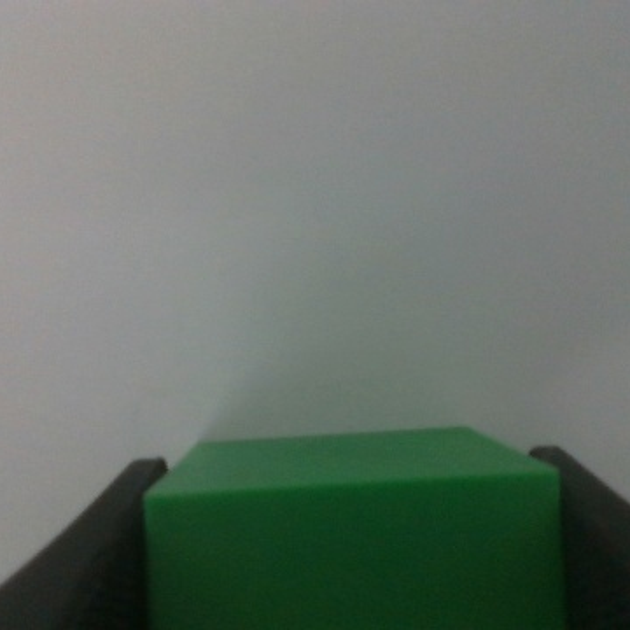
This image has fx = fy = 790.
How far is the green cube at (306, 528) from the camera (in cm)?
9.9
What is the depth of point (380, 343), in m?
0.149
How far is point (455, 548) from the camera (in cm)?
10.1
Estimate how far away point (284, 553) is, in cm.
9.9
